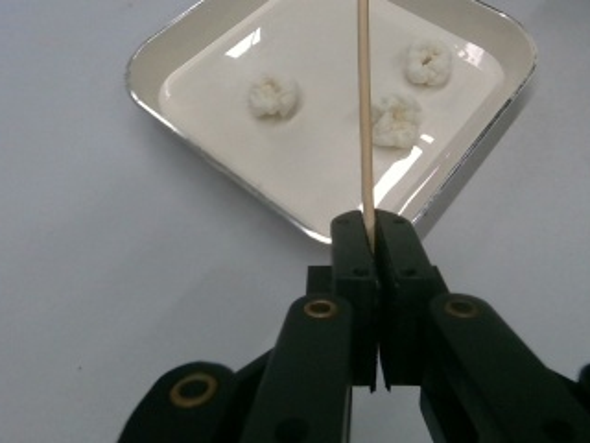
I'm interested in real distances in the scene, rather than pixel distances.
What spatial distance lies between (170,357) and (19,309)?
63 millimetres

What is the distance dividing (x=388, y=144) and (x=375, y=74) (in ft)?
0.15

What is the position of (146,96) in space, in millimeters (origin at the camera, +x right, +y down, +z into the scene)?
(-68, -57, 189)

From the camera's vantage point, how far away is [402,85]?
0.633 ft

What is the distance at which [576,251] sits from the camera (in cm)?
15.2

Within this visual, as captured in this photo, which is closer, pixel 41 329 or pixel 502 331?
pixel 502 331

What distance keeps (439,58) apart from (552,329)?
0.425 feet

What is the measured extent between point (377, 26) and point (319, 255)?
0.439 feet

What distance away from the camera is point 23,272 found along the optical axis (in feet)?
0.54

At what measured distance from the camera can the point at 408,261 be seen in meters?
0.08

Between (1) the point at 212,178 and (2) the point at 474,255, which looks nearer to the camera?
(2) the point at 474,255

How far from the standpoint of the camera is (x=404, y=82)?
0.19m

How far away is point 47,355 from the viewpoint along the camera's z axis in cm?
15.1

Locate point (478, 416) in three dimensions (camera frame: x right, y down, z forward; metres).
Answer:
(0.024, 0.026, 0.051)

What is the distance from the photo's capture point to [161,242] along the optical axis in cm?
16.7

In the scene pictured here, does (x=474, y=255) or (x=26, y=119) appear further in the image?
(x=26, y=119)

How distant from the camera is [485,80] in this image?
19.1 centimetres

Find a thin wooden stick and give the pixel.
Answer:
[364, 111]
